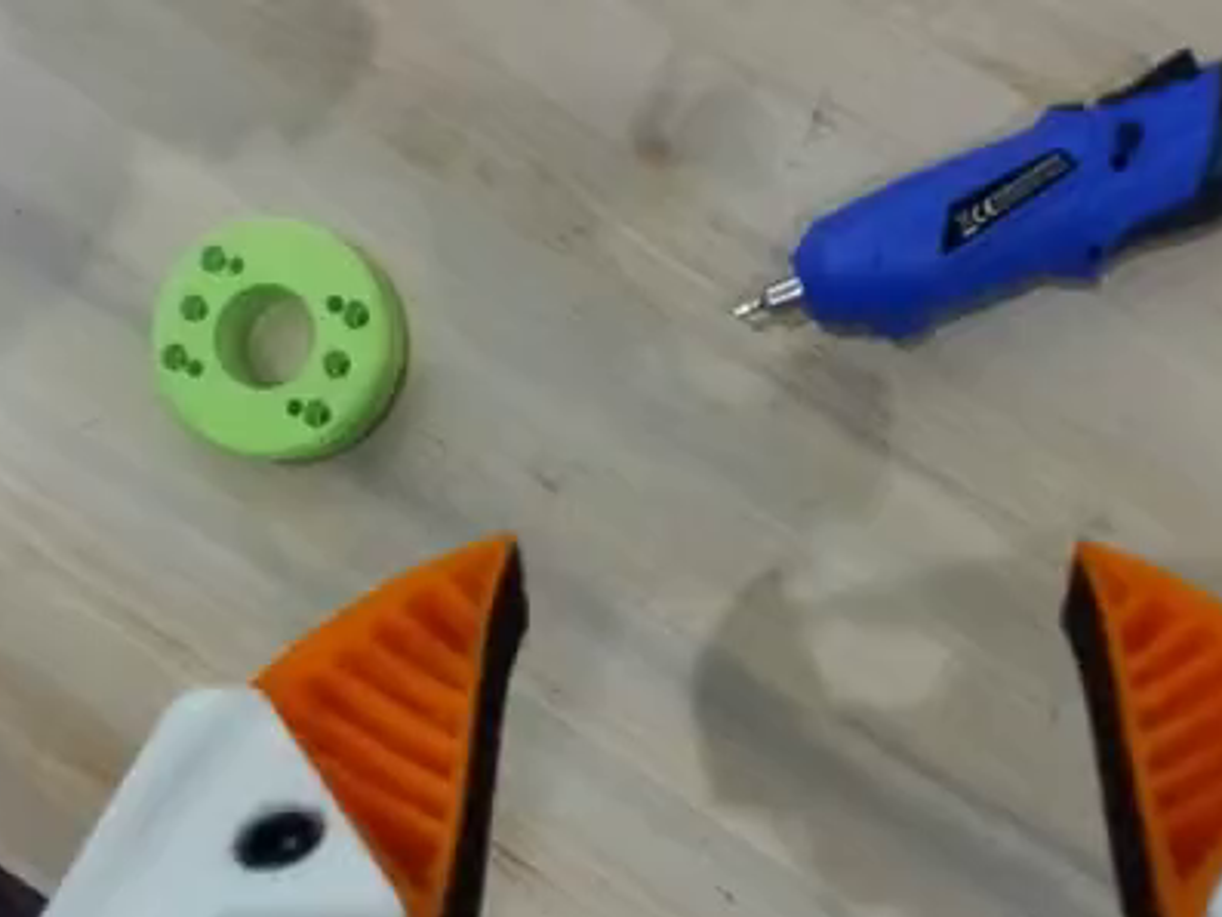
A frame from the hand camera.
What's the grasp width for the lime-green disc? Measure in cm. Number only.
9.1

